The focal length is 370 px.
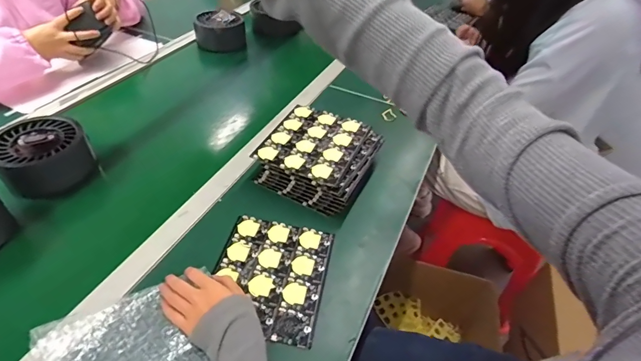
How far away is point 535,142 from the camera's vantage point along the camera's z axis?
24.1cm

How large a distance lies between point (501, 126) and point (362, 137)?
1.438 feet

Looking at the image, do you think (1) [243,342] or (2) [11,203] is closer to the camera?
(1) [243,342]

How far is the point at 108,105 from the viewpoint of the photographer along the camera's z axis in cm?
104.7

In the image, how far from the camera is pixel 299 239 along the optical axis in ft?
1.93

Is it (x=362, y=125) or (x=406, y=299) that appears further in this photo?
(x=406, y=299)

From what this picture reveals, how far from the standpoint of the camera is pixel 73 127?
652mm

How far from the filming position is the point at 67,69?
930 mm

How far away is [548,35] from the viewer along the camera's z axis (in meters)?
0.71

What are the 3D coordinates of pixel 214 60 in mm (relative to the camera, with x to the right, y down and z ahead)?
(-315, -355, 1111)

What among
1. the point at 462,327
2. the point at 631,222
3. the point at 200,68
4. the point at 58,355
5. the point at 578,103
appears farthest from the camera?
the point at 462,327

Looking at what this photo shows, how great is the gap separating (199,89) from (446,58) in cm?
99.7

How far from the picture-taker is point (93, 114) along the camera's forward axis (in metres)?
1.03

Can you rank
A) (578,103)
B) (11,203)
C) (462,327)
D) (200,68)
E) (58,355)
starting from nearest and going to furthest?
(58,355) → (11,203) → (578,103) → (200,68) → (462,327)

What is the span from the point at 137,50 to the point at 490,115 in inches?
42.53

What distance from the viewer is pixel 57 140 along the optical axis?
0.63m

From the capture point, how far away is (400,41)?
28.6cm

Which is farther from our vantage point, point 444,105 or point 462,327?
point 462,327

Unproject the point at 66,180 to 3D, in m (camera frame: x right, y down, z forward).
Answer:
(-0.425, 0.000, 0.626)

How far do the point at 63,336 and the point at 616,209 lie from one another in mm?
536

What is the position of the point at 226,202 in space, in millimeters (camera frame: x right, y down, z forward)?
(-163, 38, 648)

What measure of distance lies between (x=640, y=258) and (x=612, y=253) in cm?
1.3

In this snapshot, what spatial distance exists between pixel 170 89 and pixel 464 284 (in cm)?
106.8
